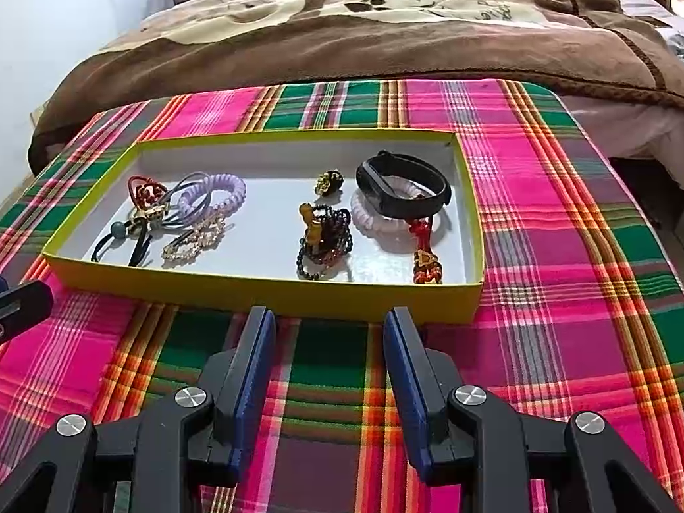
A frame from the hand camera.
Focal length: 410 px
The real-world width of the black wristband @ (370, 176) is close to 6.4 cm.
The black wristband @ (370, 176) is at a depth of 26.1 cm.
